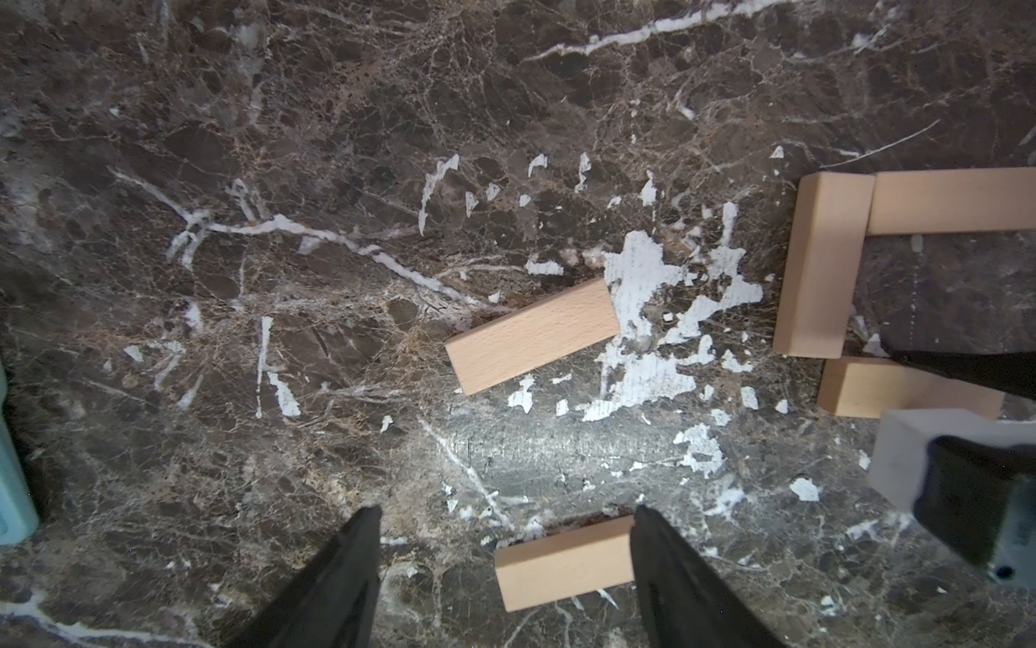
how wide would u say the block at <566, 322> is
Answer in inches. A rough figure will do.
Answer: 1 inch
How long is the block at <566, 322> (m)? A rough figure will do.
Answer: 0.09 meters
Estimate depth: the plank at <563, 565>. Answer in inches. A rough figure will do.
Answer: 8 inches
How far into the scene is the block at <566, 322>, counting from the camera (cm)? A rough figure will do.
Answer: 19 centimeters
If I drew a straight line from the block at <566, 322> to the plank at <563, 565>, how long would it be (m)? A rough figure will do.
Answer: 0.13 meters
